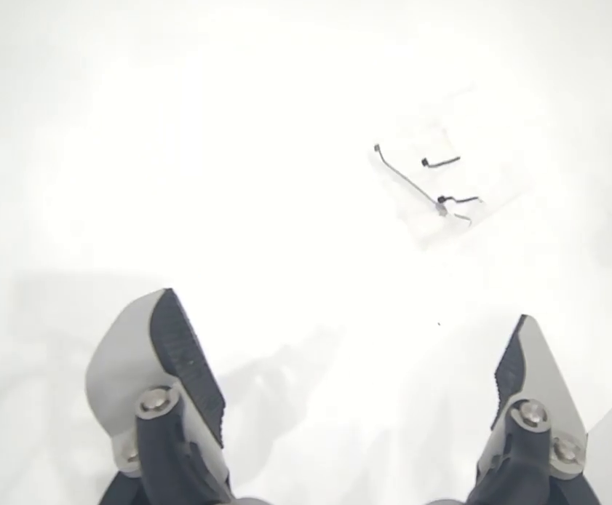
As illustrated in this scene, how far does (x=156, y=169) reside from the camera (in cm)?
21.3

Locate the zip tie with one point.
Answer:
(408,180)

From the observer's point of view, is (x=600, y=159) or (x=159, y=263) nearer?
(x=159, y=263)

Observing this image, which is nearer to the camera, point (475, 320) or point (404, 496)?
point (404, 496)

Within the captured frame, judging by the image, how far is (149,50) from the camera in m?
0.232

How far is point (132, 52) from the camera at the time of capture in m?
0.228

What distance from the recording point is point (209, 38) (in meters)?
0.250

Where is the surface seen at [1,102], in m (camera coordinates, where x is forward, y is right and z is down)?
(0.194, -0.155, -0.076)

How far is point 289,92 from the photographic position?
0.262 m

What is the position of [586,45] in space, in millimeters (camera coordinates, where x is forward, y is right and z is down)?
(455, 382, -289)

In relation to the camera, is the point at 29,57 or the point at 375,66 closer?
the point at 29,57

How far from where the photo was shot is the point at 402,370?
232 millimetres

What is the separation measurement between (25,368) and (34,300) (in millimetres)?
32

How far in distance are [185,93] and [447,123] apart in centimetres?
21.6

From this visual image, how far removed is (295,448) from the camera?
0.631ft

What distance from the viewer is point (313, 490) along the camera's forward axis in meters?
0.188

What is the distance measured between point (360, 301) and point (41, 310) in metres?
0.176

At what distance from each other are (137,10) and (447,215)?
255 mm
